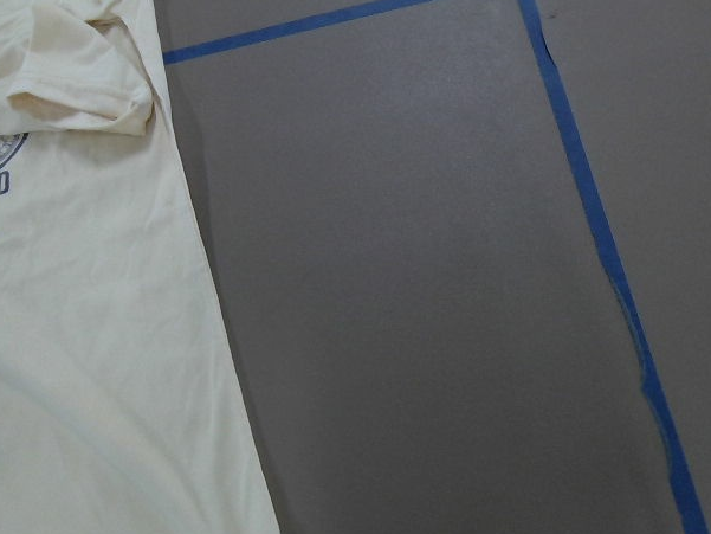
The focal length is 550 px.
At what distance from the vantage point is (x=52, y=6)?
1.212 feet

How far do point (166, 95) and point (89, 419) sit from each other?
200 millimetres

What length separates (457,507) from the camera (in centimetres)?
25.7

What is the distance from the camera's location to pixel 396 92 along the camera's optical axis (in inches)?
12.86

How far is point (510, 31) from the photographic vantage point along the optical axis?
327mm

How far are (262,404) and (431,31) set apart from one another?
0.792 ft

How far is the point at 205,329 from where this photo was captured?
301 millimetres

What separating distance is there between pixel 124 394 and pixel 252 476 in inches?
3.30

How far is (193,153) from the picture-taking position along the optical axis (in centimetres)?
33.6

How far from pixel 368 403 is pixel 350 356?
25mm

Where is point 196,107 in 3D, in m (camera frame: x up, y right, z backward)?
(0.101, -0.100, -0.346)

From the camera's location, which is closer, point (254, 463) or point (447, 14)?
point (254, 463)

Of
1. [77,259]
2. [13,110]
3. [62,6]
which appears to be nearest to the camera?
[77,259]

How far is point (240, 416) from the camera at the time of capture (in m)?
0.284

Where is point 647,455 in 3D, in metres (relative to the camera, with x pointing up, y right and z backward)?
(-0.087, 0.135, -0.251)

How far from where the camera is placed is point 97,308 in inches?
12.34

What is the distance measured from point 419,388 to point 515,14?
0.756ft

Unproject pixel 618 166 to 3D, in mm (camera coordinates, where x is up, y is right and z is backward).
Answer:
(54, 142, -292)

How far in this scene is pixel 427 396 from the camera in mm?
274

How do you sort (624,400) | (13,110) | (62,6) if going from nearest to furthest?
(624,400), (13,110), (62,6)

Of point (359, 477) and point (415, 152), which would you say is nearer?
point (359, 477)

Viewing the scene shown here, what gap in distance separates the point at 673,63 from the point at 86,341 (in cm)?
36.5

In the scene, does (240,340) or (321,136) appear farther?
(321,136)
